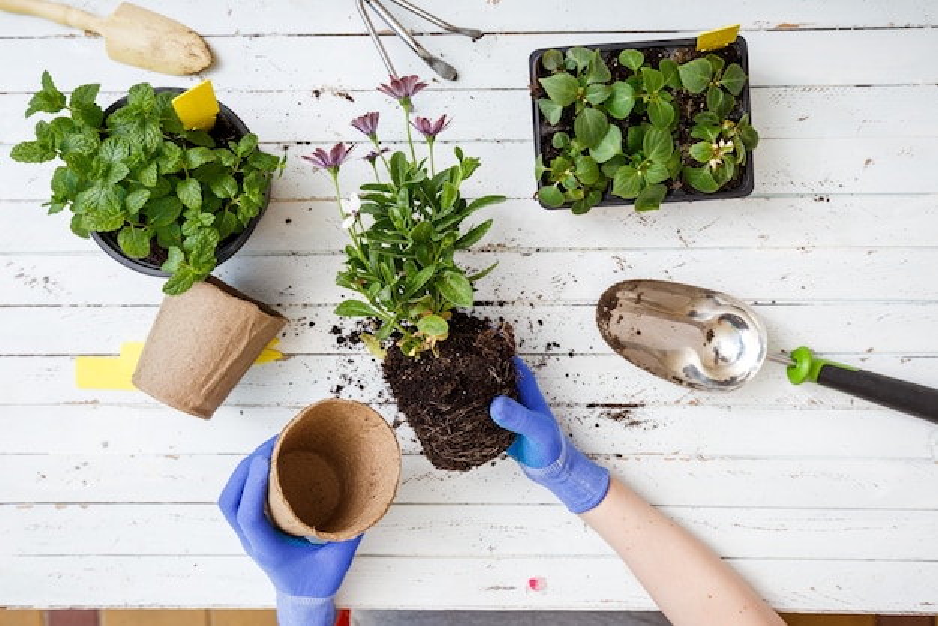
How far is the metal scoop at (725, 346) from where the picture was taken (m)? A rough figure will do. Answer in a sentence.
The z-distance from the camera to the metal scoop at (725, 346) is 0.96 meters.

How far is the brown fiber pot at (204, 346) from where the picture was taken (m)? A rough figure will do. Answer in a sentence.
The z-distance from the camera to the brown fiber pot at (204, 346) is 0.89 meters.

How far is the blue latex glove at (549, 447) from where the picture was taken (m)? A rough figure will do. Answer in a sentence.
The z-distance from the camera to the blue latex glove at (549, 447) is 0.93 meters.

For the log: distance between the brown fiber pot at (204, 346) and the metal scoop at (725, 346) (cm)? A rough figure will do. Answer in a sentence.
distance from the brown fiber pot at (204, 346) to the metal scoop at (725, 346) is roughly 41 centimeters

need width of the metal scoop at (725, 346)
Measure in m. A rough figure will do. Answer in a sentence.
Measured across, the metal scoop at (725, 346) comes to 0.07 meters.

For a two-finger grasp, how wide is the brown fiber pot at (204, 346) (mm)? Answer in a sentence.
The width of the brown fiber pot at (204, 346) is 107 millimeters.

